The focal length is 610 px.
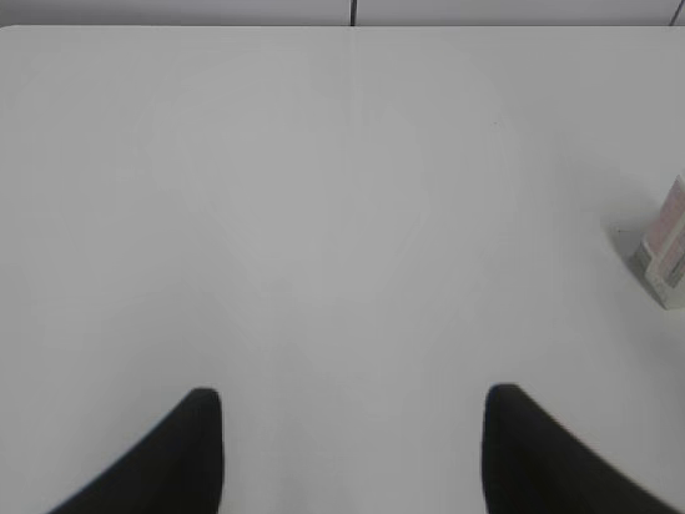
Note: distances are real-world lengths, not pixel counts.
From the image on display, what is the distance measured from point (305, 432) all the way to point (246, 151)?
25.4 centimetres

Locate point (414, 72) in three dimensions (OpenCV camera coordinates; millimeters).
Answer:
(70, -179, 596)

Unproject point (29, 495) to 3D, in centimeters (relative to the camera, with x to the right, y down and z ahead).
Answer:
(-16.3, 12.4, 32.2)

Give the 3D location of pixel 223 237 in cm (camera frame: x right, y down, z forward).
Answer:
(-8.6, -1.4, 44.4)

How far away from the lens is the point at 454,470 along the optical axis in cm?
33.5

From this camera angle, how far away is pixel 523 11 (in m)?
0.671

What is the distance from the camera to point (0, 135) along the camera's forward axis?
0.516 m

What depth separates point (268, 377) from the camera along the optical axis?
0.370 m

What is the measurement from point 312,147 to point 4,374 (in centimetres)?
28.1

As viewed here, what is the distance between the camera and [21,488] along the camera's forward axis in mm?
324

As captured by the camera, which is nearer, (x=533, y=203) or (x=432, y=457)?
(x=432, y=457)

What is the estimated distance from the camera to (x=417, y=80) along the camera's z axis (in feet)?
1.929

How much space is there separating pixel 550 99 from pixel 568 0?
16.7 centimetres

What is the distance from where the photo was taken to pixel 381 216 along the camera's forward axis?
1.522 feet

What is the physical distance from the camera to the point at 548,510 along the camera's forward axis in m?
0.087

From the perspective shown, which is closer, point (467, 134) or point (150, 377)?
point (150, 377)

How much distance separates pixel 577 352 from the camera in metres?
0.387

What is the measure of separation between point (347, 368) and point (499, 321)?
0.349 feet

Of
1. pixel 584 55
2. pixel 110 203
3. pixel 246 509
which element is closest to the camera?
pixel 246 509

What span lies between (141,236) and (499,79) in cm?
36.7

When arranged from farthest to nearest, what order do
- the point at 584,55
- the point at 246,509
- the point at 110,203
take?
the point at 584,55
the point at 110,203
the point at 246,509

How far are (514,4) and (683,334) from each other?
1.375ft

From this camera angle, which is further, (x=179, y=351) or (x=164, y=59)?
(x=164, y=59)
